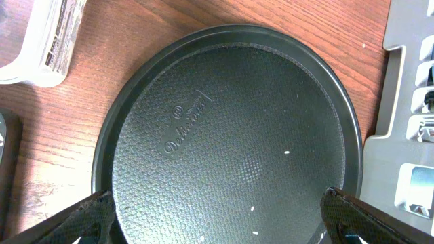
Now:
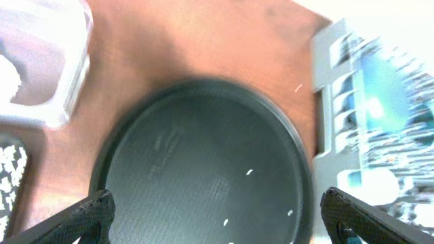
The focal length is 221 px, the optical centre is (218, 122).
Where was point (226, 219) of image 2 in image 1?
[253, 206]
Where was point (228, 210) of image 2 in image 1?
[257, 196]
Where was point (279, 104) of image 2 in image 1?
[336, 66]
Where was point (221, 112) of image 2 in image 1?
[260, 74]
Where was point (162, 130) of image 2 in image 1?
[183, 96]
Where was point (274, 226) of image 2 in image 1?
[306, 216]
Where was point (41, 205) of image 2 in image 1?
[39, 181]
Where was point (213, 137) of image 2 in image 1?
[247, 108]
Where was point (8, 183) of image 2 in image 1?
out of view
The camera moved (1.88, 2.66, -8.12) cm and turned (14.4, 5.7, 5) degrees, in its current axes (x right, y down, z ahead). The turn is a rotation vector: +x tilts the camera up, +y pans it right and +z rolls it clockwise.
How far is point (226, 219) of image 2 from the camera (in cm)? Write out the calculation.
Match in image 1: (253, 206)
Lens distortion: small
Corrected for the turn = (253, 206) rotated by (-14.4, -5.7, -5) degrees = (245, 273)
Disparity in y = 273 - 219 = 54 px
Pixels from centre = 273 - 122 = 151 px
Depth = (focal length * move down - pixels from centre * move ahead) / disparity = (221 * 2.66 - 151 * (-8.12)) / 54 = (587.86 - (-1226.12)) / 54 = 1813.98 / 54 = 33.6 cm
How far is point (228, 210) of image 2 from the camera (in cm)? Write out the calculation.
Match in image 1: (257, 196)
Lens distortion: small
Corrected for the turn = (257, 196) rotated by (-14.4, -5.7, -5) degrees = (248, 260)
Disparity in y = 260 - 210 = 50 px
Pixels from centre = 260 - 122 = 138 px
Depth = (focal length * move down - pixels from centre * move ahead) / disparity = (221 * 2.66 - 138 * (-8.12)) / 50 = (587.86 - (-1120.56)) / 50 = 1708.42 / 50 = 34.2 cm
